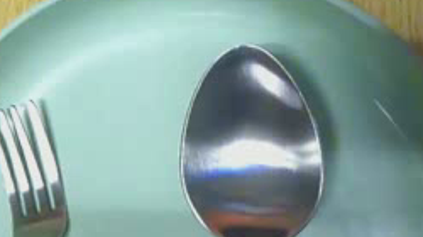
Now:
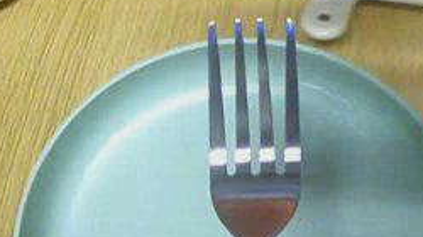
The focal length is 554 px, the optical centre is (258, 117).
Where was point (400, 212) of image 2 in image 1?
[387, 178]
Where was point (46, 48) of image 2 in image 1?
out of view
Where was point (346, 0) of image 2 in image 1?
out of view
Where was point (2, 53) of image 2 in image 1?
out of view
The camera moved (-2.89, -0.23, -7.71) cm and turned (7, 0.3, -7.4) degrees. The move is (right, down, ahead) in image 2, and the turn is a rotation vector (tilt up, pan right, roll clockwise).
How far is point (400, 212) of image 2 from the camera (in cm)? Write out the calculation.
Match in image 1: (387, 178)
Lens distortion: too large to triangulate
Depth ≈ 24.0 cm
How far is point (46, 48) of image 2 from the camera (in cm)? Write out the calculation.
Match in image 1: out of view, so can't triangulate
Depth ≈ 32.7 cm
